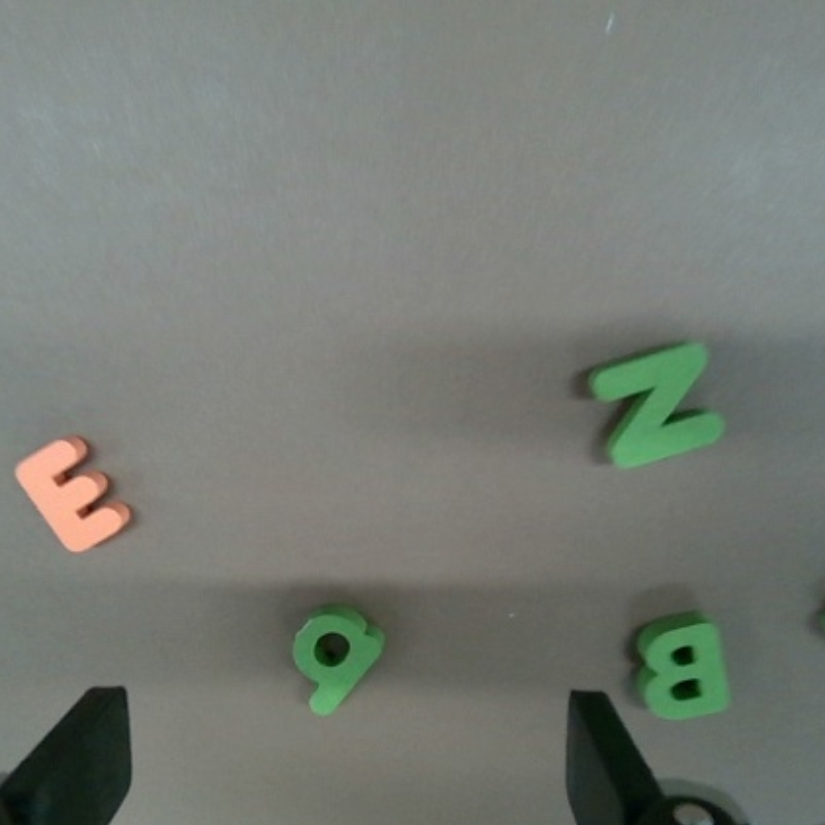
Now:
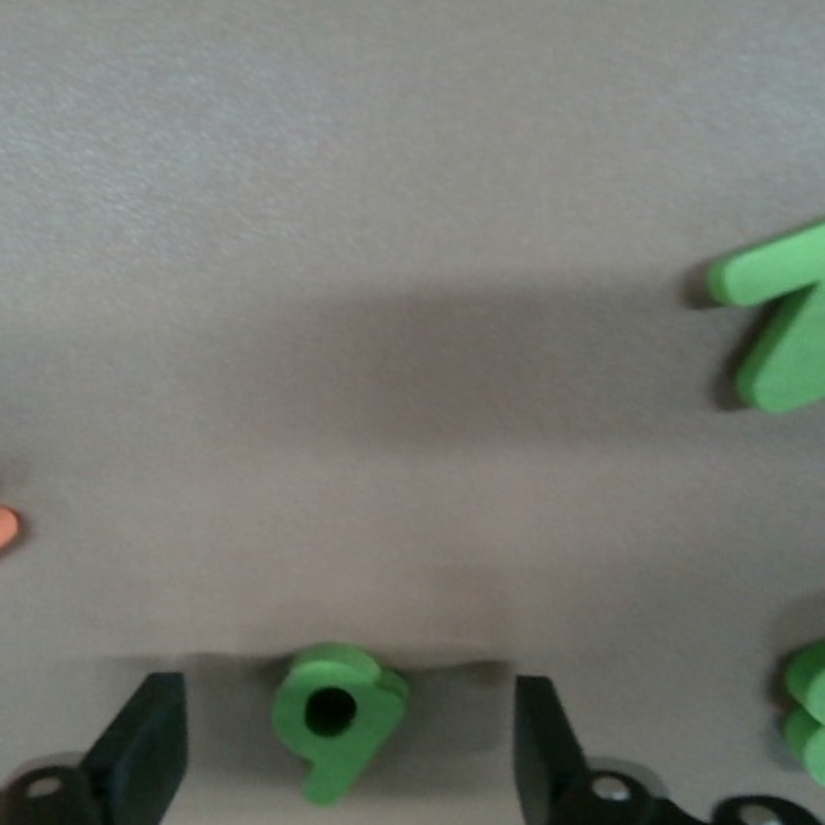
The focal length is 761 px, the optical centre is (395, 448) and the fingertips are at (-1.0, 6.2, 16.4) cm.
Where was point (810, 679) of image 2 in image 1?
[650, 642]
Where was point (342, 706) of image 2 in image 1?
[340, 645]
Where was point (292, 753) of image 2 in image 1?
[304, 675]
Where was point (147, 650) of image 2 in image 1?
[210, 601]
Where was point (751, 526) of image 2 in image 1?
[614, 541]
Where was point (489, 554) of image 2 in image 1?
[443, 549]
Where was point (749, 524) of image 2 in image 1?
[613, 540]
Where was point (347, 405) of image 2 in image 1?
[354, 445]
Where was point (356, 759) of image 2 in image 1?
[348, 682]
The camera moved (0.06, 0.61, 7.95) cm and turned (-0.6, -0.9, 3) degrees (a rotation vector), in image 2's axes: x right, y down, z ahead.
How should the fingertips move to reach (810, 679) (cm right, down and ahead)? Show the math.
In image 1: (650, 642)
Lens distortion: small
Corrected for the turn = (650, 642) rotated by (0.6, 0.9, -3) degrees = (672, 621)
Parallax in x = 672 - 810 = -138 px
Pixels from centre = 672 - 395 = 277 px
Depth = (focal length × move right - pixels from centre × move ahead) / parallax = (761 × 0.06 - 277 × 7.95) / (-138) = (45.66 - 2202.15) / (-138) = -2156.49 / (-138) = 15.6 cm
Right of the camera = (x - centre x) × depth / focal length = (810 - 395) × 15.6 / 761 = 8.5 cm
Down from the camera = (y - centre y) × depth / focal length = (679 - 448) × 15.6 / 761 = 4.7 cm
From the fingertips = (right, down, depth) - fingertips = (8.5, 4.7, 15.6) - (-1.0, 6.2, 16.4) = (9.5, -1.5, -0.8) cm
If I closed now, would that point be between the fingertips? no
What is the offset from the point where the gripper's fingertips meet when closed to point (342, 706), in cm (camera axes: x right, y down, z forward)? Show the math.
In image 1: (340, 645)
Lens distortion: small
Corrected for the turn = (340, 645) rotated by (0.6, 0.9, -3) degrees = (362, 639)
Parallax in y = 639 - 706 = -67 px
Pixels from centre = 639 - 448 = 191 px
Depth = (focal length × move down - pixels from centre × move ahead) / parallax = (761 × 0.61 - 191 × 7.95) / (-67) = (464.21 - 1518.45) / (-67) = -1054.24 / (-67) = 15.7 cm
Right of the camera = (x - centre x) × depth / focal length = (342 - 395) × 15.7 / 761 = -1.1 cm
Down from the camera = (y - centre y) × depth / focal length = (706 - 448) × 15.7 / 761 = 5.3 cm
From the fingertips = (right, down, depth) - fingertips = (-1.1, 5.3, 15.7) - (-1.0, 6.2, 16.4) = (-0.1, -0.9, -0.7) cm
If I closed now, would that point be between the fingertips? yes
